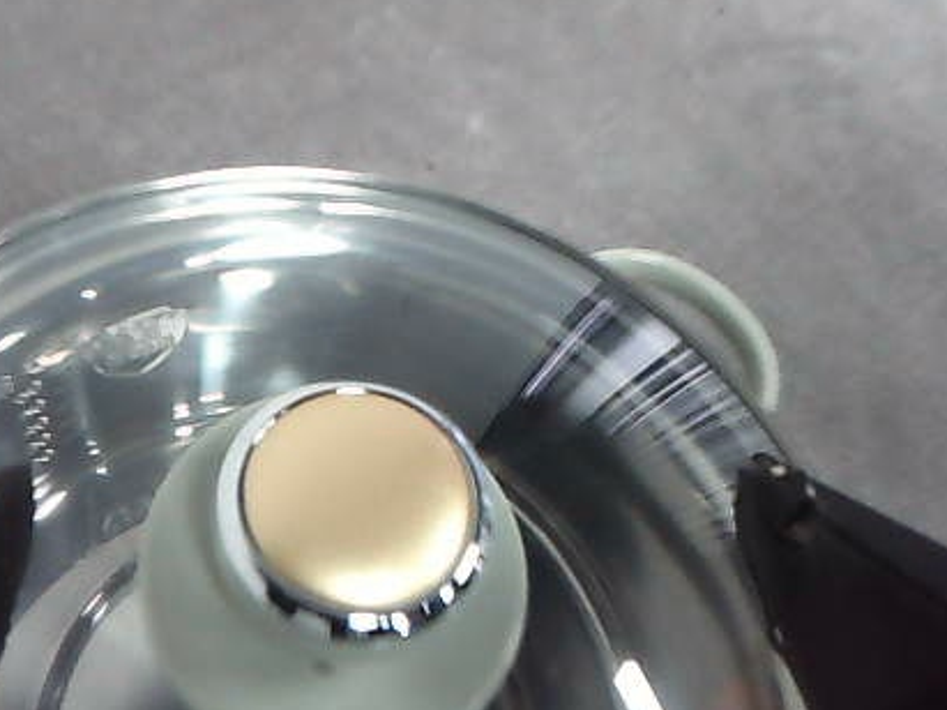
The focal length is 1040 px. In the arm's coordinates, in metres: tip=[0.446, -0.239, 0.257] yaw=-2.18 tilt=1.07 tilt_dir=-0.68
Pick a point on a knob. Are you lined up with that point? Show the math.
Knob: at (339, 591)
Where the gripper would land if lowered straight down: (349, 648)
Offset right in the image ≈ -0.002 m
Offset up in the image ≈ 0.007 m
Image right, in the arm's axes = (cos(yaw), sin(yaw)) = (cos(-2.18), sin(-2.18)) = (-0.572, -0.820)
Image up, in the arm's axes = (-sin(yaw), cos(yaw)) = (0.820, -0.572)
Move = offset right × image right + offset up × image up = -0.002 × (-0.572, -0.820) + 0.007 × (0.820, -0.572) = (0.007, -0.002) m
New position = tip + move = (0.446, -0.239) + (0.007, -0.002) = (0.453, -0.241) m
Length of the move = √(0.007² + (-0.002)²) = 0.007 m
Lined up (within 0.02 m)? 0.007 < 0.02, so yes
